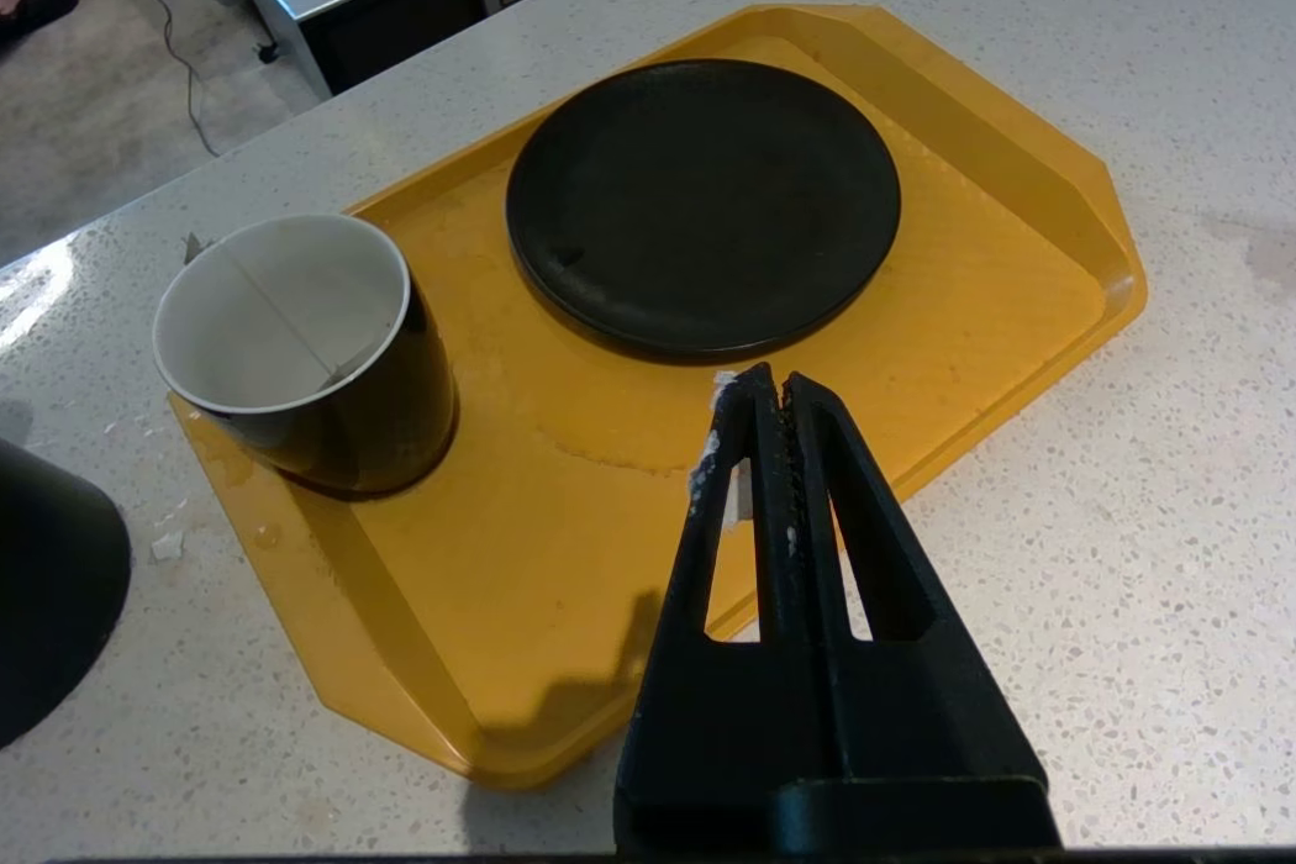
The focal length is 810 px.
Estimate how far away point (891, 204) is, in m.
0.412
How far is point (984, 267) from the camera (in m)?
0.411
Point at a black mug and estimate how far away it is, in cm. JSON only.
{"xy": [300, 349], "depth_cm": 33.7}
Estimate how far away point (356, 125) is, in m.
0.469
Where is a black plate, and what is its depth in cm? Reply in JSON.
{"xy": [706, 189], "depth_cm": 42.4}
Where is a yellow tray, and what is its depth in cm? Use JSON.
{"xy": [464, 590], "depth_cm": 33.2}
